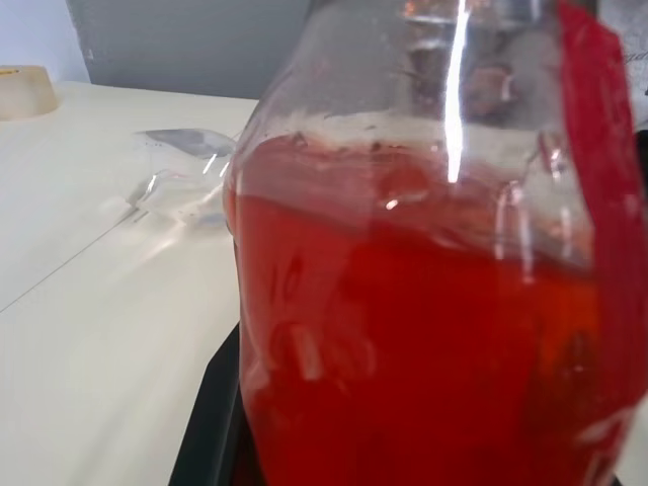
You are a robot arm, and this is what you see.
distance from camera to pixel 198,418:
6.2 cm
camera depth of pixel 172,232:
29.7 cm
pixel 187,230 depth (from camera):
30.0 cm
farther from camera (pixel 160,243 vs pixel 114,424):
pixel 160,243
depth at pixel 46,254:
27.3 cm
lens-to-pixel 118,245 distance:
28.3 cm
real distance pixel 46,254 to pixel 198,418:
27.5 cm
